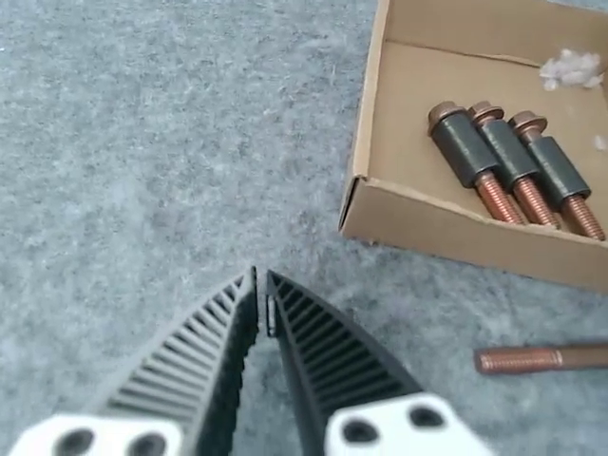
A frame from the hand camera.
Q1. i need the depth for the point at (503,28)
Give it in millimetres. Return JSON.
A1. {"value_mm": 253}

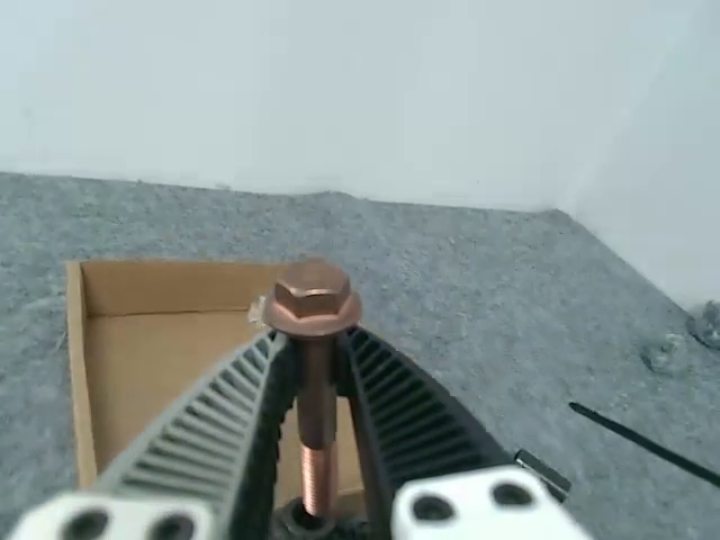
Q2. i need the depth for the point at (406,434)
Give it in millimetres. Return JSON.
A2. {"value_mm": 89}

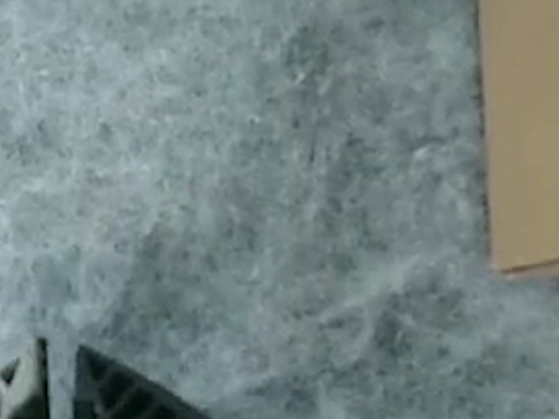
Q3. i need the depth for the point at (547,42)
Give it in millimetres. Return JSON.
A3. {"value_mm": 142}

